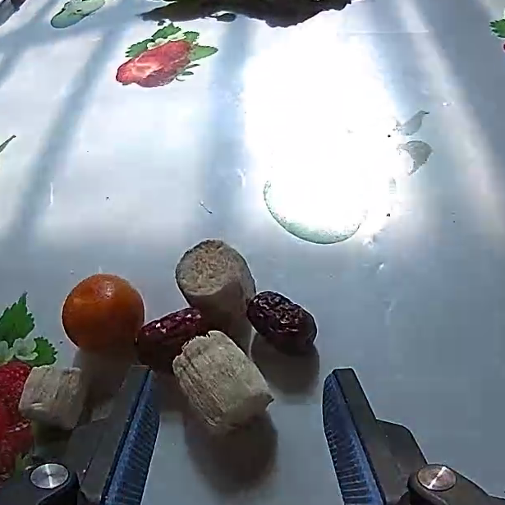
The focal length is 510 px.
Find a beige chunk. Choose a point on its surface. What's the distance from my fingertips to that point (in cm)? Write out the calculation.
Where the fingertips would meet: pixel (240, 387), depth: about 12.9 cm
Beige chunk: pixel (224, 387), depth: about 15.0 cm
Forward = object depth - fingertip depth = 15.0 - 12.9 = 2.1 cm
Right of the fingertips: about -0.5 cm
Down from the fingertips: about 0.6 cm
Straight-line distance = sqrt(forward^2 + right^2 + down^2) = sqrt(2.1^2 + (-0.5)^2 + 0.6^2) = 2.2 cm
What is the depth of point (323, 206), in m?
0.214
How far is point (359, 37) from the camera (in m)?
0.289
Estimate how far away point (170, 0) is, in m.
0.376
